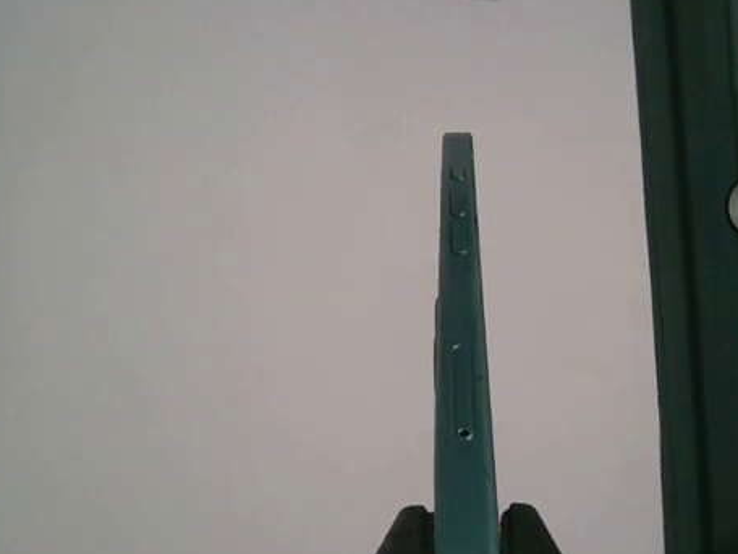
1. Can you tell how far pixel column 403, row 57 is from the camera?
0.594 metres
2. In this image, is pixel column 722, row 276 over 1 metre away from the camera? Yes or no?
yes
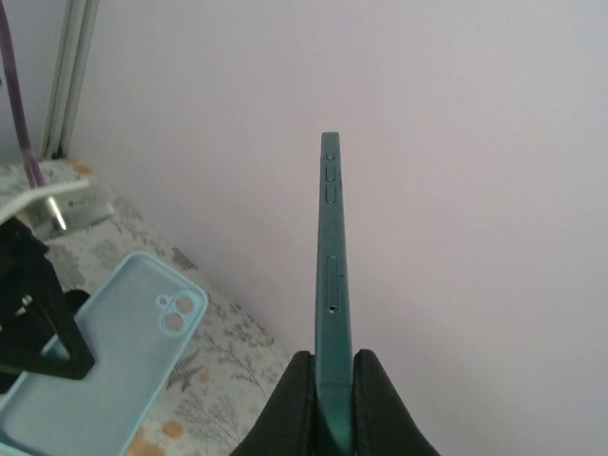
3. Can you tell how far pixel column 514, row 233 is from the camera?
0.446 metres
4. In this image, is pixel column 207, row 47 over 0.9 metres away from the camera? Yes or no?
no
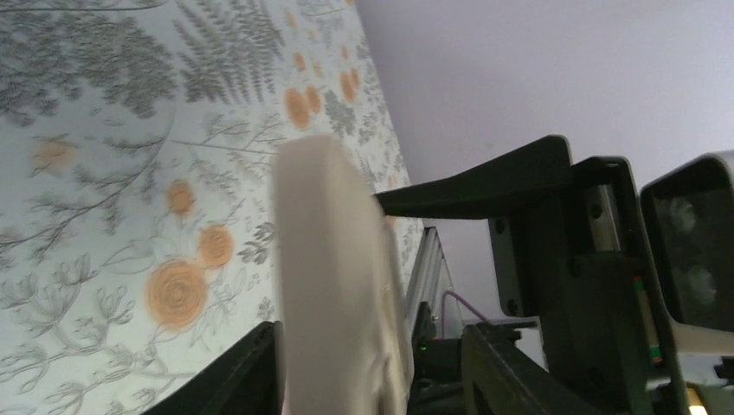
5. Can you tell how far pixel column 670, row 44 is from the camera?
0.551 metres
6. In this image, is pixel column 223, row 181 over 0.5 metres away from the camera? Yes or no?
no
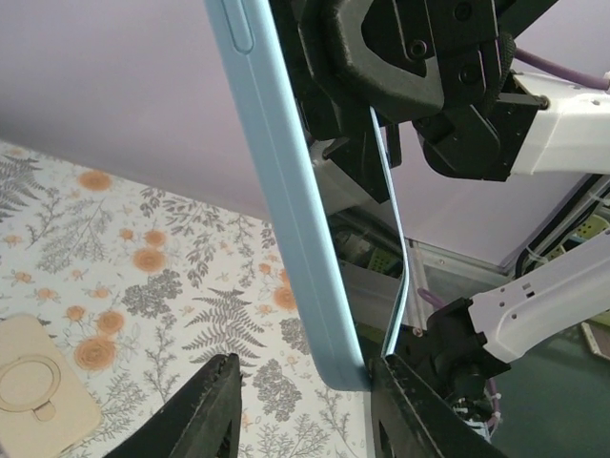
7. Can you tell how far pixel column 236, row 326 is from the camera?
0.526 metres
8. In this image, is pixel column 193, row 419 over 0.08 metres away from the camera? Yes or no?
no
